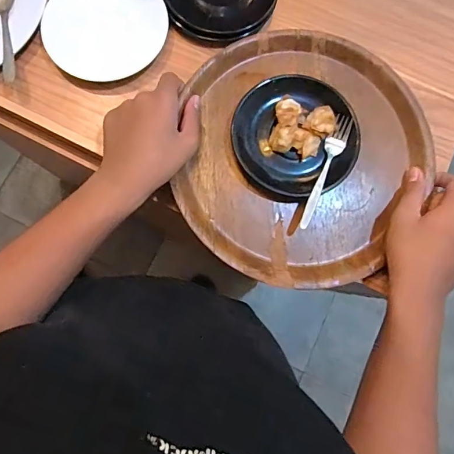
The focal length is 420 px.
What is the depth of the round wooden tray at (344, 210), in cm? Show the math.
Edges: (171, 180), (432, 178)
True size: about 29.2 cm
Size in pixels = sqrt((432 - 171)^2 + (180 - 178)^2) = 261 px
Distance = focal length * true size / size in pixels = 420 * 29.2 / 261 = 47.0 cm
